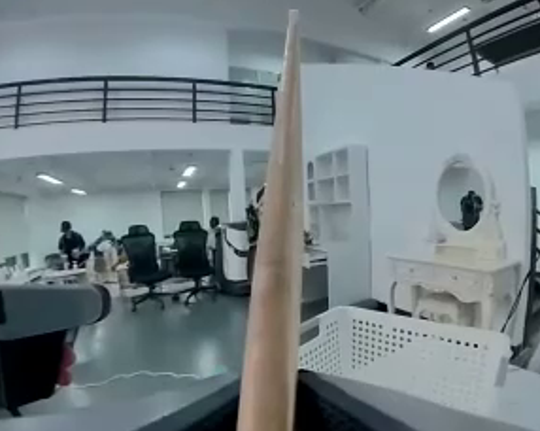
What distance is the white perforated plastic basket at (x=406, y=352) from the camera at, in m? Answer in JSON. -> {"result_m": 0.50}
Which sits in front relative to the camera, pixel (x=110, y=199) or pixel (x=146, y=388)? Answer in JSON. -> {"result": "pixel (x=146, y=388)"}
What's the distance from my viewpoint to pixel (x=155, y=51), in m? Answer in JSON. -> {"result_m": 4.52}
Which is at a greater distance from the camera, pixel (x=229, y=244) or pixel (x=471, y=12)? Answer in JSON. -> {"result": "pixel (x=471, y=12)"}
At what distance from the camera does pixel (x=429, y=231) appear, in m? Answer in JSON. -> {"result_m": 2.38}
